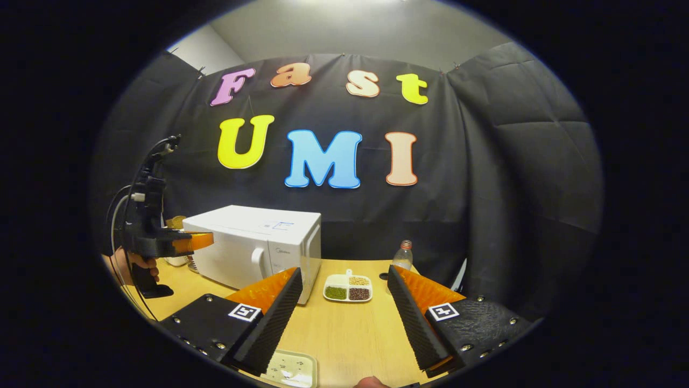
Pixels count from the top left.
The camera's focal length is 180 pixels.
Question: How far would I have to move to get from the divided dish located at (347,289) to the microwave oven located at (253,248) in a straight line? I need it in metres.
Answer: Around 0.317 metres, point to point.

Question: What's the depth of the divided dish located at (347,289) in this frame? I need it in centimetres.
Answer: 47.2 centimetres or so.

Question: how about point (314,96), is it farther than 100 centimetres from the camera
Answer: no

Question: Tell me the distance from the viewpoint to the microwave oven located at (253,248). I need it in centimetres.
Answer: About 34.4 centimetres.

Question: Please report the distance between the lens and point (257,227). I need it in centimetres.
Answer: 40.4 centimetres from the camera.

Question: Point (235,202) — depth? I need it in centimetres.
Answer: Around 78.1 centimetres.

